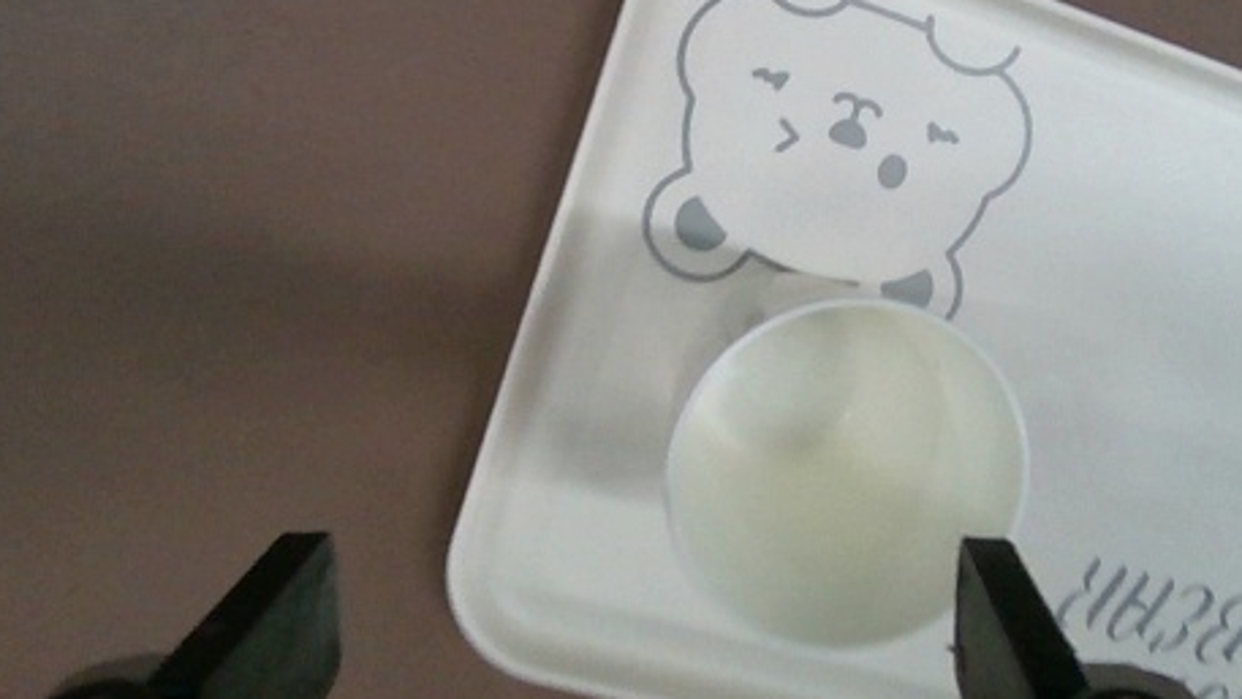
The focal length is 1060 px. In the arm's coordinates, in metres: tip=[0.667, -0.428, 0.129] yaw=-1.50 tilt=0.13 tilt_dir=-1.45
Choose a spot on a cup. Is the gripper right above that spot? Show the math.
Cup: pixel (852, 436)
Going straight down, the gripper lands at: (616, 386)
Gap right in the picture ≈ 0.067 m
Gap up in the picture ≈ -0.018 m
Picture right, in the arm's axes = (cos(yaw), sin(yaw)) = (cos(-1.50), sin(-1.50)) = (0.071, -0.997)
Picture up, in the arm's axes = (-sin(yaw), cos(yaw)) = (0.997, 0.071)
Move = gap right × picture right + gap up × picture up = 0.067 × (0.071, -0.997) + (-0.018) × (0.997, 0.071) = (-0.013, -0.068) m
New position = tip + move = (0.667, -0.428) + (-0.013, -0.068) = (0.654, -0.496) m
Length of the move = √((-0.013)² + (-0.068)²) = 0.069 m
Lined up (within 0.02 m)? 0.069 ≥ 0.02, so no
